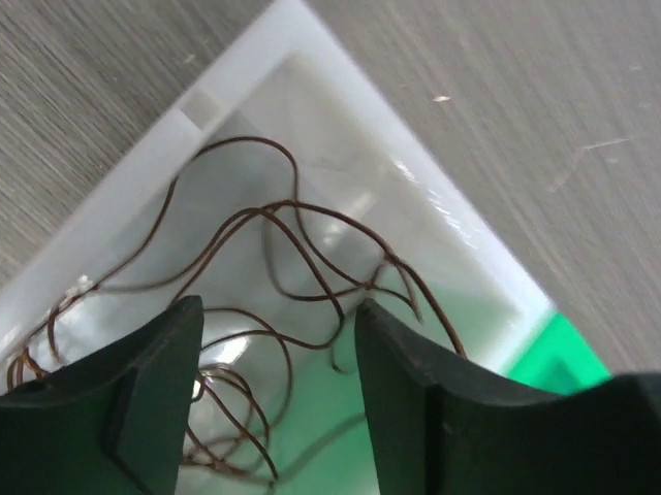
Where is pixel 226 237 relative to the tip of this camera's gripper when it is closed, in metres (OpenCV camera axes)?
(-0.024, -0.024, 0.029)

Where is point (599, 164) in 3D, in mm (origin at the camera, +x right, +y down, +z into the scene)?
(142, -44, 252)

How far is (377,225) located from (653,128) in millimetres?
180

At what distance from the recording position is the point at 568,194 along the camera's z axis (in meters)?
0.25

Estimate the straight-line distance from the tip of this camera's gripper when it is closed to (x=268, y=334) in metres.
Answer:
0.05

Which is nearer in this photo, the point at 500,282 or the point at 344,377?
the point at 500,282

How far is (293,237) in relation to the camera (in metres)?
0.19

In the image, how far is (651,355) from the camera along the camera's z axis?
0.29 metres

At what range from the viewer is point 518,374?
14.3 cm

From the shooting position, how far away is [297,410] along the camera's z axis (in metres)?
0.20

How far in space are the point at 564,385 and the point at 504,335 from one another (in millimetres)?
37

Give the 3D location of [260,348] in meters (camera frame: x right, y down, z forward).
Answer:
(-0.030, 0.043, 0.189)

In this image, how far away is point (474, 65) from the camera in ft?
0.70

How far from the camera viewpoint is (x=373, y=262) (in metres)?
0.20

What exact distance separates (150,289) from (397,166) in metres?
0.11

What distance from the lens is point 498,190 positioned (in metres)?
0.23

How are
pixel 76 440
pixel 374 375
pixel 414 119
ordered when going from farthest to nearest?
pixel 414 119 > pixel 374 375 > pixel 76 440

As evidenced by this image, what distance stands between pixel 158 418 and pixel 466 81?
0.628ft

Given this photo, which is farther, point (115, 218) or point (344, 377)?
point (344, 377)

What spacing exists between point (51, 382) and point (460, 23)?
21.2 centimetres

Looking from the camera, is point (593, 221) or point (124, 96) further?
point (593, 221)

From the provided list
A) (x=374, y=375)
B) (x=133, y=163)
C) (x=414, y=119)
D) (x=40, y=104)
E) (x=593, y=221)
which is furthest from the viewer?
(x=593, y=221)

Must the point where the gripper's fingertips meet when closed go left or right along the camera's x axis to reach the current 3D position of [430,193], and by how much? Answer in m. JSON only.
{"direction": "right", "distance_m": 0.045}

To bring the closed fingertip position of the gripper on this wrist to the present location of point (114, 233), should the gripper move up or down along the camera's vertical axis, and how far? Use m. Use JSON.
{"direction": "up", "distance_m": 0.023}

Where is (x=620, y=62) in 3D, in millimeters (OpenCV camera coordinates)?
(149, -96, 247)

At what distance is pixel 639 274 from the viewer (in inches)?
10.91

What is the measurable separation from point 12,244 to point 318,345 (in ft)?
0.42
